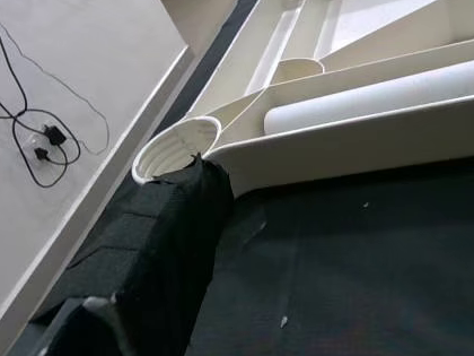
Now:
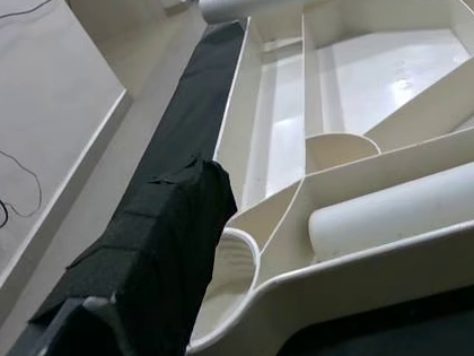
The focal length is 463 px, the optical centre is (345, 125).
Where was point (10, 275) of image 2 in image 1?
[81, 203]
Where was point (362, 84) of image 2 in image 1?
[358, 29]
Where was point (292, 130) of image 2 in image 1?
hidden
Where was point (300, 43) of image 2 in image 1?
out of view
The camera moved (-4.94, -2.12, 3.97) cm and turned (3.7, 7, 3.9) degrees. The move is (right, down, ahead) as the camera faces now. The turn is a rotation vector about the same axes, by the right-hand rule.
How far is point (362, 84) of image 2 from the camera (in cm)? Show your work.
Match in image 1: (358, 29)
Lens distortion: small
With the camera's turn undone = (358, 29) rotated by (-3.7, -7, -3.9) degrees = (296, 61)
Parallax in x = 296 - 362 = -66 px
Pixels from centre = 296 - 345 = -49 px
Depth = (focal length × move right - pixels from centre × move ahead) / parallax = (463 × (-4.94) - (-49) × 3.97) / (-66) = (-2287.22 - (-194.53)) / (-66) = -2092.69 / (-66) = 31.7 cm
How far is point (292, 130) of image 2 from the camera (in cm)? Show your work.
Match in image 1: hidden, so can't triangulate
Depth by eye ≈ 29.6 cm
